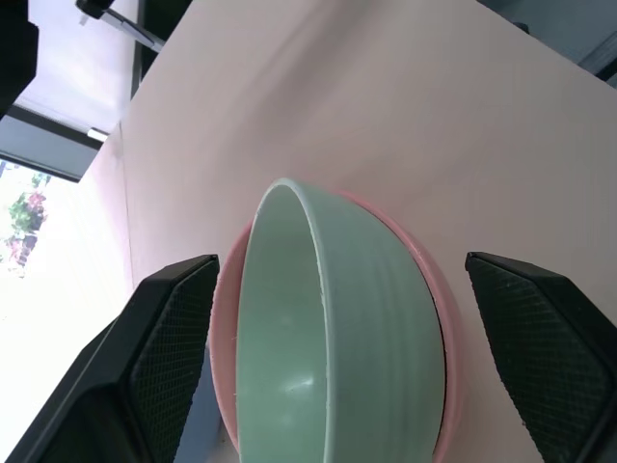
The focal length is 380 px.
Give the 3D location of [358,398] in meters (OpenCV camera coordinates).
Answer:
(0.011, 0.039, 0.088)

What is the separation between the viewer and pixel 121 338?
61 mm

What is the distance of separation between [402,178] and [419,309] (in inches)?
4.60

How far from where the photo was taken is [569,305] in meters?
0.066

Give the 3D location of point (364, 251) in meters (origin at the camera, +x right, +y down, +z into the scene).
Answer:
(0.016, 0.005, 0.108)

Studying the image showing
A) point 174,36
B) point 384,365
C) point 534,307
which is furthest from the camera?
point 174,36

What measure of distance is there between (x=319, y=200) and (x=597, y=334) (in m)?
0.078

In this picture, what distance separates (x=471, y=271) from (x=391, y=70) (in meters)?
0.176

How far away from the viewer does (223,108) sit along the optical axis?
367mm

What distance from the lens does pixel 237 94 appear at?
0.356m

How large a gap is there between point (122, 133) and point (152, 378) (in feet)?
1.977

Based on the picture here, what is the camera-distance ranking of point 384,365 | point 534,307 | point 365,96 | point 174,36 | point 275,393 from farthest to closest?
point 174,36
point 365,96
point 275,393
point 384,365
point 534,307

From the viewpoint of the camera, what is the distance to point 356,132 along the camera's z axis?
242mm

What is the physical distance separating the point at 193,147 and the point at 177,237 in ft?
0.313

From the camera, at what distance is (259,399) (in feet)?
0.604

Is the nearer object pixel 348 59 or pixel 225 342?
pixel 225 342

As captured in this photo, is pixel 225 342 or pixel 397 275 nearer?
pixel 397 275

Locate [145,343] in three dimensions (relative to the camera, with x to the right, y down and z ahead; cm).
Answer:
(-2.6, 1.8, 6.0)

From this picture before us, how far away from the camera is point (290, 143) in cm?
28.4

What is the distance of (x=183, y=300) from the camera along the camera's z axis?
7.4cm

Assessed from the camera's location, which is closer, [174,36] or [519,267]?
[519,267]

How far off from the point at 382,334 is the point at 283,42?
299mm

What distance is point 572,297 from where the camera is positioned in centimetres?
6.8
